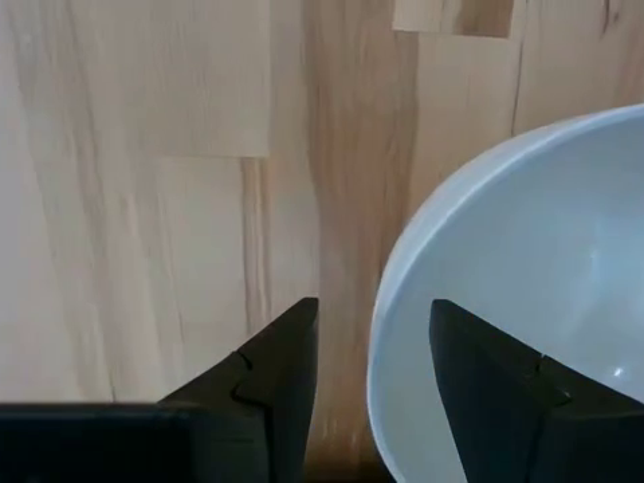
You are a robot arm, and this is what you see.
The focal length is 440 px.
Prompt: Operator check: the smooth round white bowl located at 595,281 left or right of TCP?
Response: To grasp the smooth round white bowl located at 595,281, the jaws have to slide right.

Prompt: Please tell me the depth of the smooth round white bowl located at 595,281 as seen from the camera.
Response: The estimated depth of the smooth round white bowl located at 595,281 from the camera is 7.0 inches.

